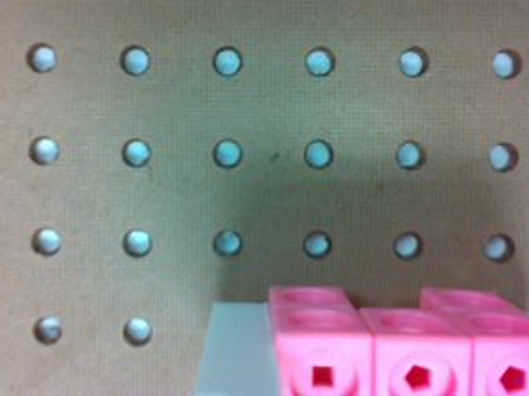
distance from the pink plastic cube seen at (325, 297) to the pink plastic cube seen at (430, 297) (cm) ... 3
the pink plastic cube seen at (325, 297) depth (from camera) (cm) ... 15
